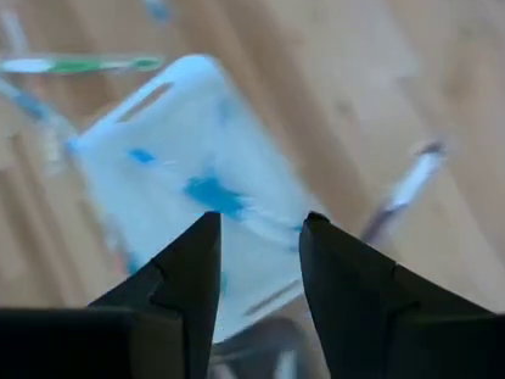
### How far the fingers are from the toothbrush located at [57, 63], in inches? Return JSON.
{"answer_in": 14.9}

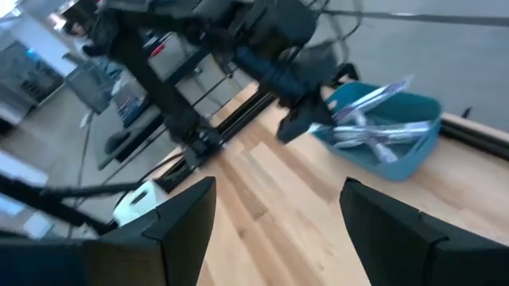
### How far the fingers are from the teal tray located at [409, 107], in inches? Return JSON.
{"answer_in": 17.4}

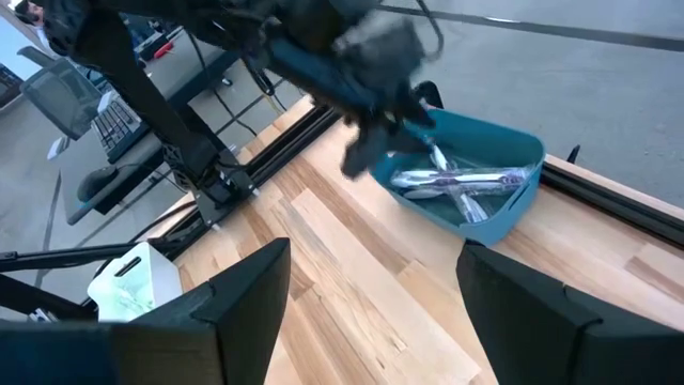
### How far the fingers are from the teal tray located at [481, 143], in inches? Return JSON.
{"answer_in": 16.8}

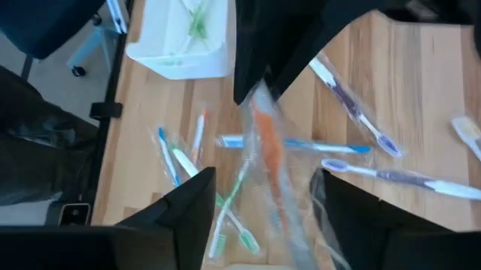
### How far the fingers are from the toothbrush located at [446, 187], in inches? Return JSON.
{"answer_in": 11.0}

